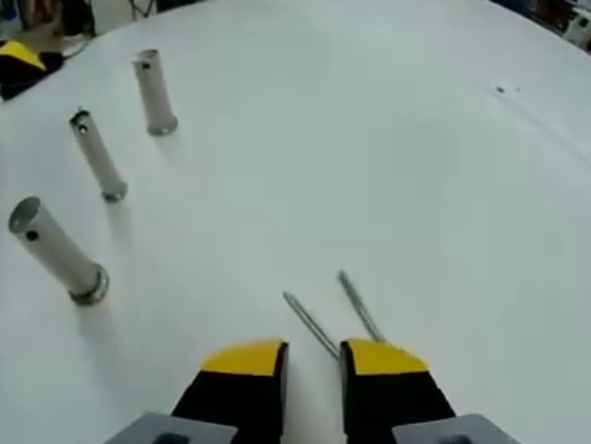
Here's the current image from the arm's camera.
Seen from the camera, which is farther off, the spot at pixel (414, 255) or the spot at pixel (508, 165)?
the spot at pixel (508, 165)

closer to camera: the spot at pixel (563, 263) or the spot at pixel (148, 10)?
the spot at pixel (563, 263)

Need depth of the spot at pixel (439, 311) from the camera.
150 millimeters

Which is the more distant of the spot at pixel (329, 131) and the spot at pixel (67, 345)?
the spot at pixel (329, 131)

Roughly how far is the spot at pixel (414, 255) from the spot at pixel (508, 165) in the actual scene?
127 millimeters

